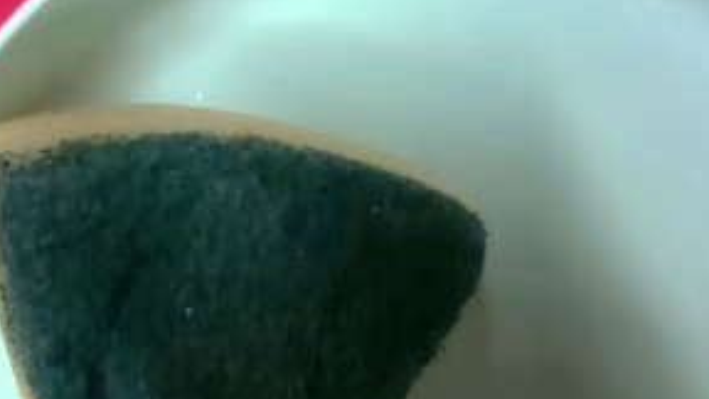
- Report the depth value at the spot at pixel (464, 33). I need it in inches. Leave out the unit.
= 4.7
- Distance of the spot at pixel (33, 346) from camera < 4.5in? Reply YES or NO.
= YES
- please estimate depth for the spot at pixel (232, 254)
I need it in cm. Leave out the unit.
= 8.0
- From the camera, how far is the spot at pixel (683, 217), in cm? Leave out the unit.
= 13.4
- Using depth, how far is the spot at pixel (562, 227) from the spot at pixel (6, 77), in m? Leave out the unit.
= 0.083
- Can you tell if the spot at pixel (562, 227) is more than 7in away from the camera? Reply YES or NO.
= NO
